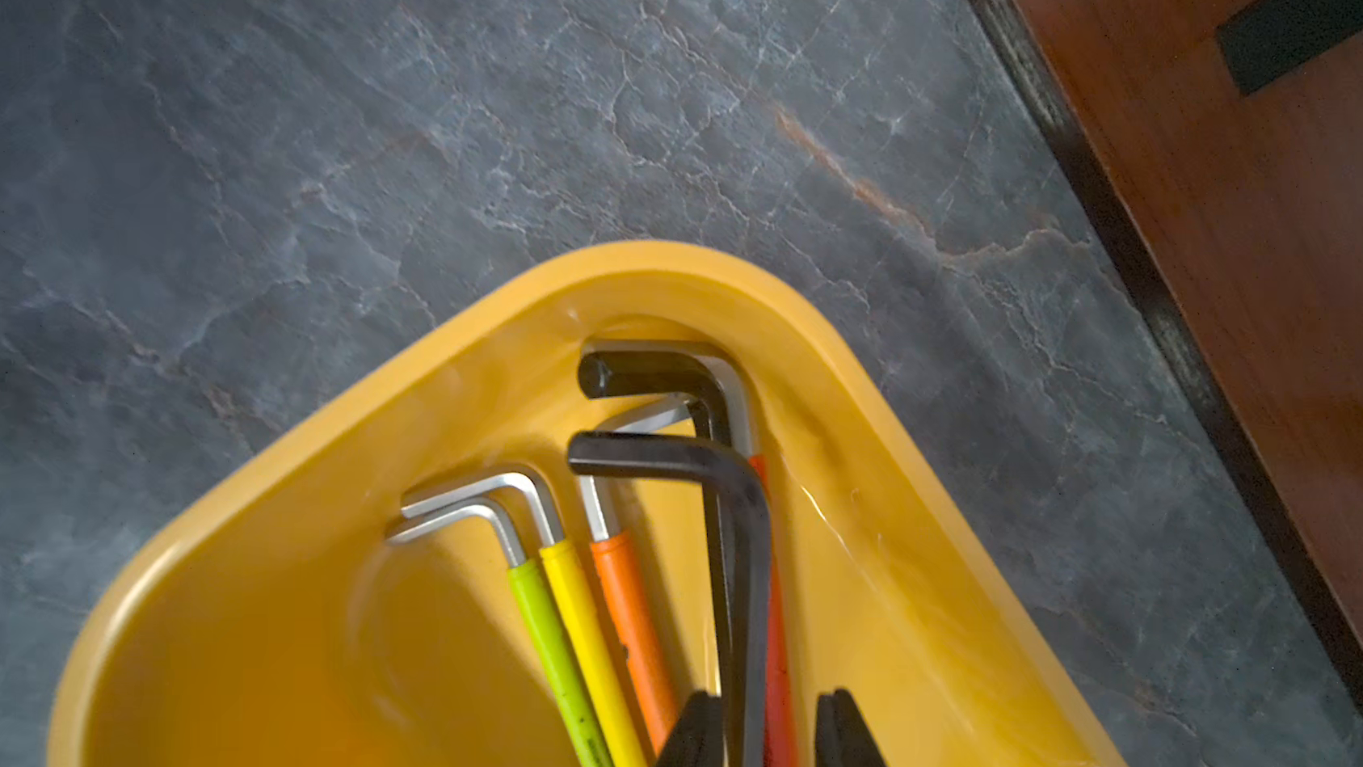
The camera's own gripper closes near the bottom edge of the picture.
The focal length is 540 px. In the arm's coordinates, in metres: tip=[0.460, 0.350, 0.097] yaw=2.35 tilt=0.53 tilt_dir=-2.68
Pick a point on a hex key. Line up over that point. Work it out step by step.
Hex key: pixel (612, 455)
Going straight down, the gripper lands at: (731, 636)
Gap right in the image ≈ -0.030 m
Gap up in the image ≈ 0.044 m
Image right, in the arm's axes = (cos(yaw), sin(yaw)) = (cos(2.35), sin(2.35)) = (-0.703, 0.711)
Image up, in the arm's axes = (-sin(yaw), cos(yaw)) = (-0.711, -0.703)
Move = gap right × image right + gap up × image up = -0.030 × (-0.703, 0.711) + 0.044 × (-0.711, -0.703) = (-0.010, -0.052) m
Target = tip + move = (0.460, 0.350) + (-0.010, -0.052) = (0.450, 0.298) m
Length of the move = √((-0.010)² + (-0.052)²) = 0.053 m
Lined up to begin with (within 0.02 m)? 0.053 ≥ 0.02, so no
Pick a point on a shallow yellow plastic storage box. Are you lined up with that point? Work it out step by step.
Shallow yellow plastic storage box: pixel (310, 748)
Going straight down, the gripper lands at: (731, 636)
Gap right in the image ≈ -0.100 m
Gap up in the image ≈ -0.023 m
Image right, in the arm's axes = (cos(yaw), sin(yaw)) = (cos(2.35), sin(2.35)) = (-0.703, 0.711)
Image up, in the arm's axes = (-sin(yaw), cos(yaw)) = (-0.711, -0.703)
Move = gap right × image right + gap up × image up = -0.100 × (-0.703, 0.711) + (-0.023) × (-0.711, -0.703) = (0.087, -0.055) m
Target = tip + move = (0.460, 0.350) + (0.087, -0.055) = (0.547, 0.295) m
Length of the move = √(0.087² + (-0.055)²) = 0.103 m
Lined up (within 0.02 m)? 0.103 ≥ 0.02, so no
